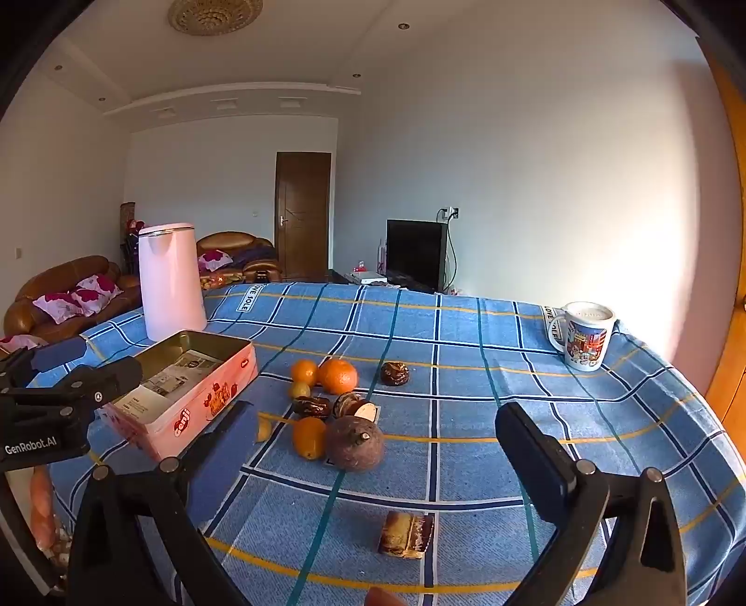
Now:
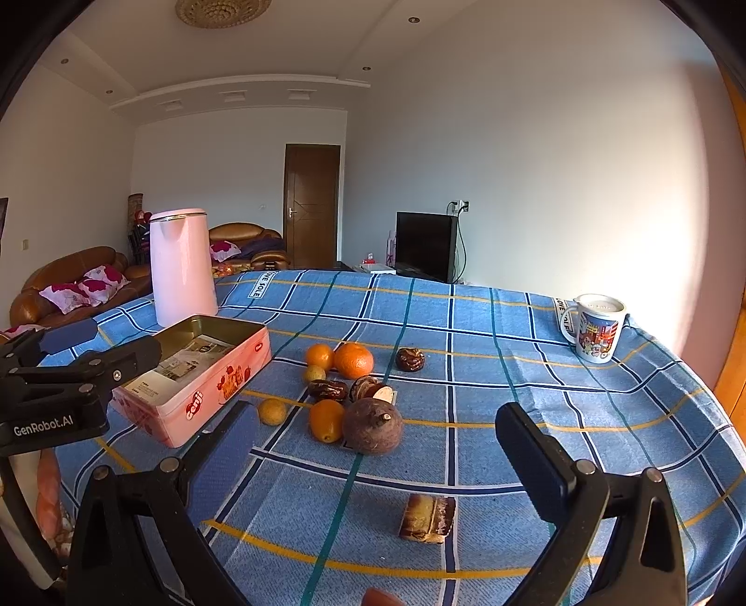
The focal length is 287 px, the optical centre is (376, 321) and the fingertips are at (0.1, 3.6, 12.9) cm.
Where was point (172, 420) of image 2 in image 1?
[161, 437]
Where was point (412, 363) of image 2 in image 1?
[396, 378]
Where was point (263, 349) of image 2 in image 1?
[249, 365]
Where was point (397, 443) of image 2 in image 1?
[379, 460]
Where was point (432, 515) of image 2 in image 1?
[409, 533]
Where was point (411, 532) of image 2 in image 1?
[389, 548]
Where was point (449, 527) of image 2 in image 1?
[426, 544]
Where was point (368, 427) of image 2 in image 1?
[348, 445]
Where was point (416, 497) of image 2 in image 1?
[394, 514]
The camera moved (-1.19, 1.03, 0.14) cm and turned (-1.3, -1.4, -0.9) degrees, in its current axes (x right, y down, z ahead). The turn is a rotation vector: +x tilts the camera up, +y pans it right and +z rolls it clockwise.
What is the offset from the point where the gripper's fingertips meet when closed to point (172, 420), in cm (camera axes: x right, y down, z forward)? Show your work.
Match in image 1: (161, 437)
Lens distortion: too large to triangulate
Estimated depth ≈ 19.5 cm
Right of the camera ≈ -18.0 cm
Down from the camera ≈ 8.8 cm
From the fingertips = (right, down, depth) − fingertips = (-18.0, 8.8, 19.5) − (0.1, 3.6, 12.9) = (-18.1, 5.2, 6.6) cm
Would closing now pinch that exact spot? no
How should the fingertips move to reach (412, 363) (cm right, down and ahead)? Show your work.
Match in image 1: (396, 378)
Lens distortion: small
Without the rotation = (396, 378) rotated by (1.3, 1.4, 0.9) degrees = (402, 372)
Parallax in x = 402 − 412 = -10 px
Pixels from centre = 402 − 376 = 26 px
Depth = (focal length × move right − pixels from centre × move ahead) ÷ parallax = (287 × (-1.19) − 26 × 0.14) ÷ (-10) = (-341.53 − 3.64) ÷ (-10) = -345.17 ÷ (-10) = 34.5 cm
Right of the camera = (x − centre x) × depth ÷ focal length = (412 − 376) × 34.5 ÷ 287 = 4.3 cm
Down from the camera = (y − centre y) × depth ÷ focal length = (363 − 321) × 34.5 ÷ 287 = 5.0 cm
From the fingertips = (right, down, depth) − fingertips = (4.3, 5.0, 34.5) − (0.1, 3.6, 12.9) = (4.2, 1.4, 21.6) cm
Would closing now pinch that exact spot? no
